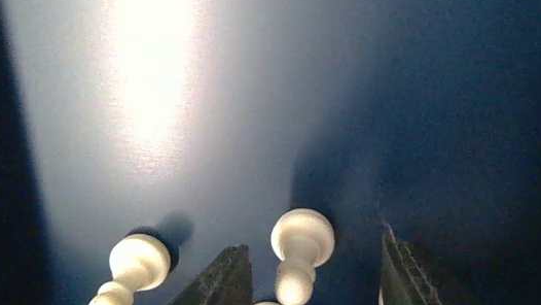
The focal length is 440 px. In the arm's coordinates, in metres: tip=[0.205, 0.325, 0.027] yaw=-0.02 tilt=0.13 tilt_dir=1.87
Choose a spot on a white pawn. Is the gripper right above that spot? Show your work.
White pawn: pixel (140, 262)
Where the gripper would land: (328, 232)
Error right in the picture ≈ -0.049 m
Error up in the picture ≈ -0.010 m
Picture right, in the arm's axes = (cos(yaw), sin(yaw)) = (cos(-0.02), sin(-0.02)) = (1.000, -0.020)
Picture up, in the arm's axes = (-sin(yaw), cos(yaw)) = (0.020, 1.000)
Move = error right × picture right + error up × picture up = -0.049 × (1.000, -0.020) + (-0.010) × (0.020, 1.000) = (-0.049, -0.009) m
Target = tip + move = (0.205, 0.325) + (-0.049, -0.009) = (0.156, 0.316) m
Length of the move = √((-0.049)² + (-0.009)²) = 0.050 m
Lined up (within 0.02 m)? 0.050 ≥ 0.02, so no
